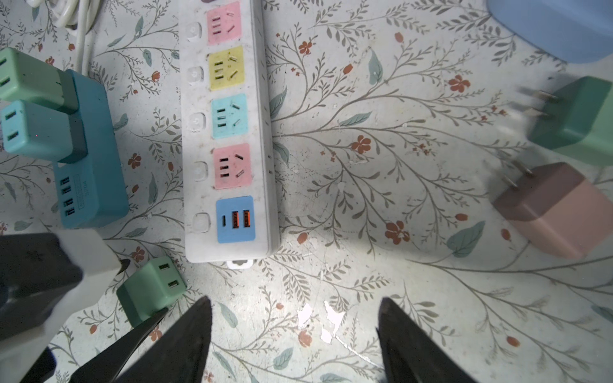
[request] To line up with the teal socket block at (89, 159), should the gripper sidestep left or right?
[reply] left
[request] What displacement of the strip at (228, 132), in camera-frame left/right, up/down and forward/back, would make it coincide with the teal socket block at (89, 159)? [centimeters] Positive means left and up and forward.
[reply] [14.9, -1.8, 3.0]
